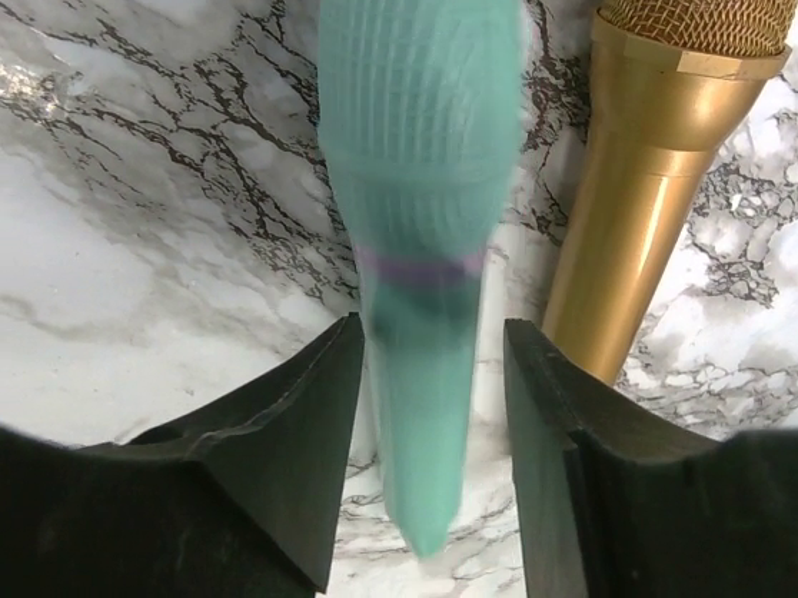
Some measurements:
Drawing a vertical line through the gold microphone at (691, 26), how many of the mint-green microphone at (421, 12) and the gold microphone at (691, 26) lie strictly to its right in the picture: none or one?
Answer: none
Seen from the camera, does reaching the mint-green microphone at (421, 12) from its right put the hand between the gold microphone at (691, 26) and the mint-green microphone at (421, 12)?
Answer: yes
